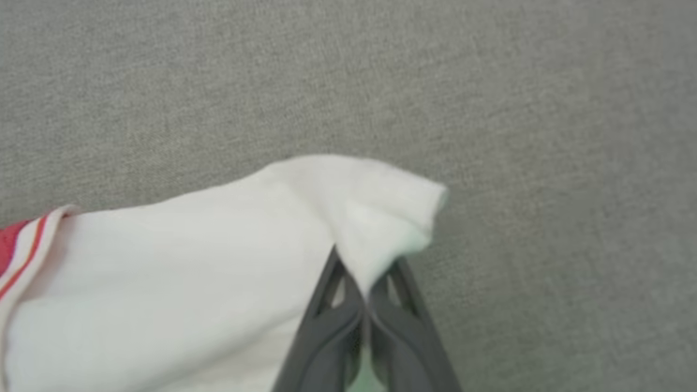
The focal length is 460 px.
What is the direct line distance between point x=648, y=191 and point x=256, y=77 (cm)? That's roughly 15.3 centimetres.
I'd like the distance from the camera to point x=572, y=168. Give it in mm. Close to 159 millimetres.
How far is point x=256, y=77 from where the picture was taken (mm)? About 190 millimetres from the camera.
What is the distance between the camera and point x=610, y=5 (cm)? 18.5 centimetres or so.
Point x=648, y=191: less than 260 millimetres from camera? yes
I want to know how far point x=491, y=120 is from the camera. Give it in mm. I'd say 170 millimetres.
